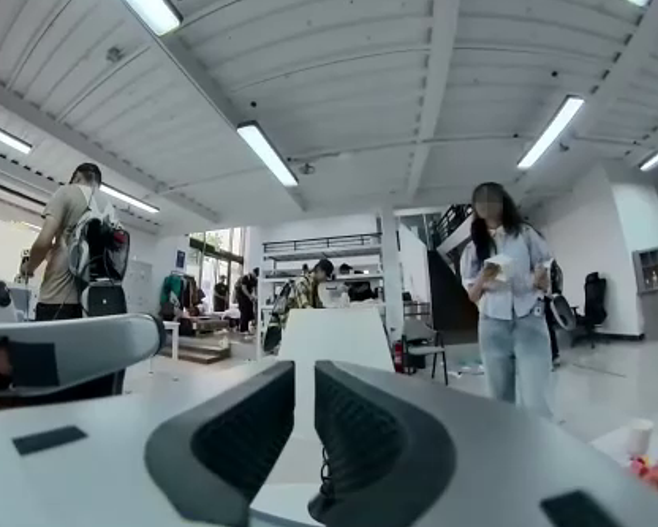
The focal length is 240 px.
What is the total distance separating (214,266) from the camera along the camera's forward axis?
531.7cm

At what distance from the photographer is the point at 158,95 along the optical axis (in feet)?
5.542

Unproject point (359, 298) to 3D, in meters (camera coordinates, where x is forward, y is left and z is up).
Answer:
(3.761, -0.486, -0.546)

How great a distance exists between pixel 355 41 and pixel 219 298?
5254 millimetres

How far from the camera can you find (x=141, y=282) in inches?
177.69

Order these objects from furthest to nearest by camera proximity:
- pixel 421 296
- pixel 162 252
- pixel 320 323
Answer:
1. pixel 421 296
2. pixel 162 252
3. pixel 320 323

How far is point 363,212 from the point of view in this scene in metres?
4.297

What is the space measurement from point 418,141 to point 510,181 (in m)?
2.474

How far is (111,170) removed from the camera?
2.408 meters

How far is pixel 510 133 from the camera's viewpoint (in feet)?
8.183

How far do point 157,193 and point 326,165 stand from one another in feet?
9.435

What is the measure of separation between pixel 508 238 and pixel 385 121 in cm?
200.1

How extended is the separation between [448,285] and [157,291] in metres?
8.280

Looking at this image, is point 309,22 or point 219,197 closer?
point 309,22

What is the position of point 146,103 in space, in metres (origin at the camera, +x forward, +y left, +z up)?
(1.736, 1.865, 1.646)

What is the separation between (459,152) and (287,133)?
2.406 meters

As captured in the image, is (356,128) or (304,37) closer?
(304,37)

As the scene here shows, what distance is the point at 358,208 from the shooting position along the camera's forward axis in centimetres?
431.2

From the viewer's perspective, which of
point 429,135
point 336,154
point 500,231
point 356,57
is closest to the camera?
point 500,231

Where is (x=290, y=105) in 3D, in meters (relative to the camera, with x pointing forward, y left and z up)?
(2.125, 0.368, 1.619)

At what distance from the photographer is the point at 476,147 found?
2.892 metres

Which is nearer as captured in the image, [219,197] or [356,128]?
[356,128]

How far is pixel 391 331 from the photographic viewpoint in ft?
11.459
